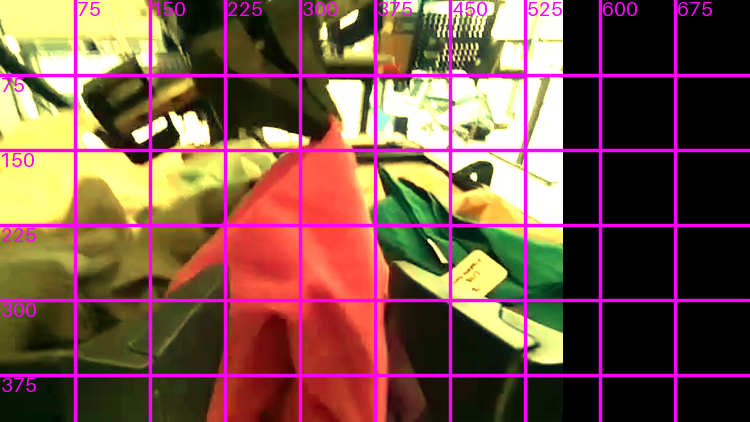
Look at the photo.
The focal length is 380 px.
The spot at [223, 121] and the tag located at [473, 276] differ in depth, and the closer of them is the spot at [223, 121].
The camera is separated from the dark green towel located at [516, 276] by 31 cm.
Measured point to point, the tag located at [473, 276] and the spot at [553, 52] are 450 cm apart.
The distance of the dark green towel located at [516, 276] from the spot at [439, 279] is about 27 cm.
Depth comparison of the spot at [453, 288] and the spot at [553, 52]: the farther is the spot at [553, 52].
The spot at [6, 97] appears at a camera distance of 59 cm.
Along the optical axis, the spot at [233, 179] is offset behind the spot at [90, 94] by 35 cm.
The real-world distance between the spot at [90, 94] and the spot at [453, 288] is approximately 18 cm.
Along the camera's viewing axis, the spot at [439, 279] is 9 cm out.
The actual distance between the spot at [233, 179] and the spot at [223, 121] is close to 35 cm.
